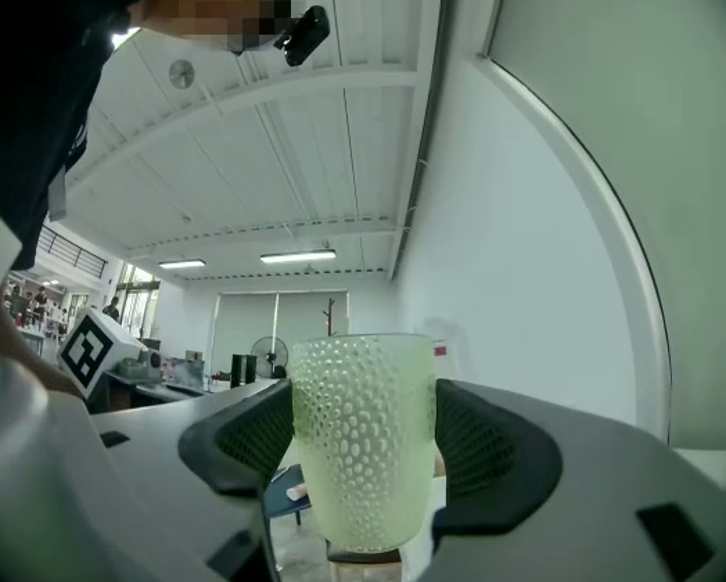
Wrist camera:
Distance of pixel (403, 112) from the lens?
1.380 meters from the camera.

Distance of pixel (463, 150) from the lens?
0.997 meters from the camera.

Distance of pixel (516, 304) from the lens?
0.698 meters from the camera.

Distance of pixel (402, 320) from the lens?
3.737 meters from the camera.

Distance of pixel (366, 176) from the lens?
2.106 meters from the camera.

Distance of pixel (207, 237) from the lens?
2.954 meters from the camera.

